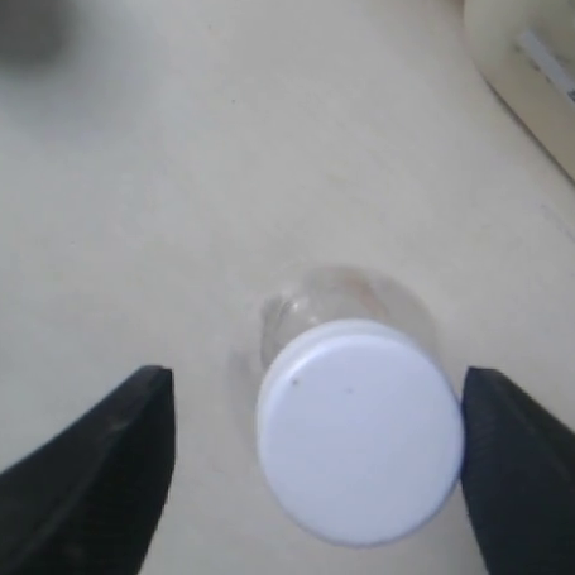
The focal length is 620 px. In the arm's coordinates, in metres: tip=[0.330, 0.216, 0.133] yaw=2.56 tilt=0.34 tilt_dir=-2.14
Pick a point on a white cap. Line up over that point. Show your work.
White cap: pixel (360, 446)
Spot straight below the gripper: (321, 410)
Offset right in the image: about 0.008 m
Offset up in the image: about -0.004 m
Image right, in the arm's axes = (cos(yaw), sin(yaw)) = (cos(2.56), sin(2.56)) = (-0.836, 0.549)
Image up, in the arm's axes = (-sin(yaw), cos(yaw)) = (-0.549, -0.836)
Move = offset right * image right + offset up * image up = 0.008 * (-0.836, 0.549) + (-0.004) * (-0.549, -0.836) = (-0.004, 0.008) m
Target = tip + move = (0.330, 0.216) + (-0.004, 0.008) = (0.326, 0.224) m
Distance to move = sqrt((-0.004)^2 + 0.008^2) = 0.009 m
Already lined up (within 0.02 m)? 0.009 < 0.02, so yes
